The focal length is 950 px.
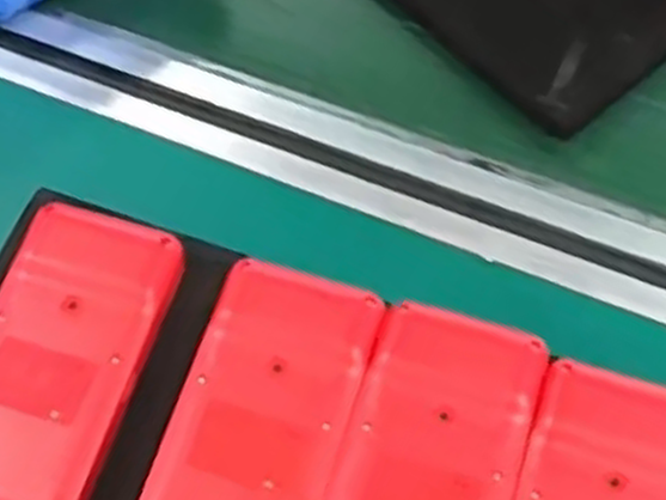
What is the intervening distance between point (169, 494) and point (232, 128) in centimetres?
17.1

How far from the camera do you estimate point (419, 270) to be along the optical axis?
0.401 m

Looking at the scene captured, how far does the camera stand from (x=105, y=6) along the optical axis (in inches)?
18.77

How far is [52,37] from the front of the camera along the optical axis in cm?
46.6

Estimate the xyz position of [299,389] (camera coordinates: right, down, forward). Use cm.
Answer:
(-1.2, 5.1, 34.8)

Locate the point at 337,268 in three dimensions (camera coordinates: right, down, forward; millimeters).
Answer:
(2, 8, 408)

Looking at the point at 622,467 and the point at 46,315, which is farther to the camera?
the point at 46,315

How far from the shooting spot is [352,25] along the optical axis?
0.463m

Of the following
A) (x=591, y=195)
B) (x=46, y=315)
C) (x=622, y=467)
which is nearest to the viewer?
(x=622, y=467)

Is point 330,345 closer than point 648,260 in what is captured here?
Yes

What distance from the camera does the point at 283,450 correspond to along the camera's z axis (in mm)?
339

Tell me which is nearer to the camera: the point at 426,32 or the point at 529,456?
the point at 529,456

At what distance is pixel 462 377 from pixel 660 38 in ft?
0.668

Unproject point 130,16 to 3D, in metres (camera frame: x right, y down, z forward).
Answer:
(-0.100, -0.115, 0.476)

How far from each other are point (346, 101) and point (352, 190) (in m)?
0.058

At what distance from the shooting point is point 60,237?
1.231ft

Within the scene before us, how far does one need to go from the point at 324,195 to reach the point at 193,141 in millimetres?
64

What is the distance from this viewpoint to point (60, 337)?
14.25 inches

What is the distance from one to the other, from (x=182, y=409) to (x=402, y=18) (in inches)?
8.75

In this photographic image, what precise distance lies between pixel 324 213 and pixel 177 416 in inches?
4.32

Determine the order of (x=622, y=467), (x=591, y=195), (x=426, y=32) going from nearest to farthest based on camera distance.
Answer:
(x=622, y=467) < (x=591, y=195) < (x=426, y=32)

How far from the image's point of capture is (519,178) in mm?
418

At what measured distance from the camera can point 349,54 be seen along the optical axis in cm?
45.6
